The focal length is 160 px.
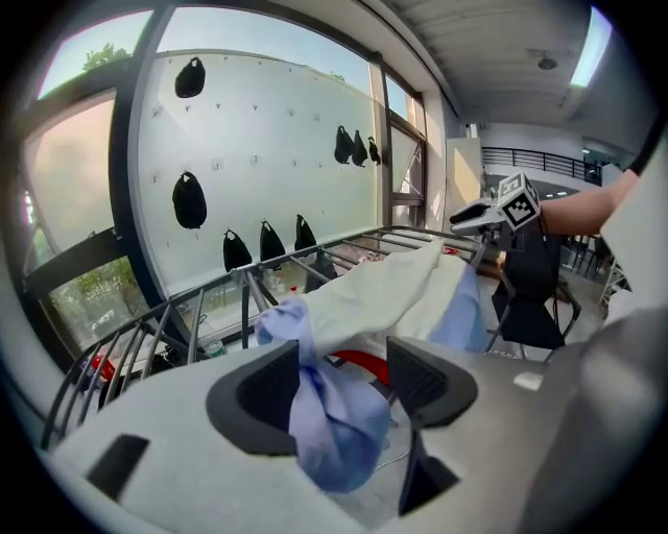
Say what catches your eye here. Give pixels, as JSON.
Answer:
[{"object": "blue cloth", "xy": [334, 417]}]

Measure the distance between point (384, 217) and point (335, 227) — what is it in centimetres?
52.8

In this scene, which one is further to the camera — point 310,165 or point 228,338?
point 310,165

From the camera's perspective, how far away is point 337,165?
3.208 feet

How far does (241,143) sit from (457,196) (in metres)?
2.12

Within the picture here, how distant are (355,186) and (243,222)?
84.2 centimetres

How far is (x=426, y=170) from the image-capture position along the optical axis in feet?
5.53

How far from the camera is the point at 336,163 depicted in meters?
0.97

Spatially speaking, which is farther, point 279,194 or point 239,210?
point 279,194

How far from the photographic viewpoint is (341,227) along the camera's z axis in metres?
1.17

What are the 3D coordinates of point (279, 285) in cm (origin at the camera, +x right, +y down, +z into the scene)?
(-35.8, 12.7, 92.3)

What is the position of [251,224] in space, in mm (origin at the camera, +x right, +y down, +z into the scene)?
(-449, -206, 742)

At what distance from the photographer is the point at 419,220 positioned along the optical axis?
1.98 m

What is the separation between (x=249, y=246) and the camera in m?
0.77

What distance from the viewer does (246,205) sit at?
703 mm

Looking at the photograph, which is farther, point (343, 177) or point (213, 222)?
point (343, 177)

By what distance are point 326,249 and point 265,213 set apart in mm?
483

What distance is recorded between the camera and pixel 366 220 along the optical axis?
1331mm
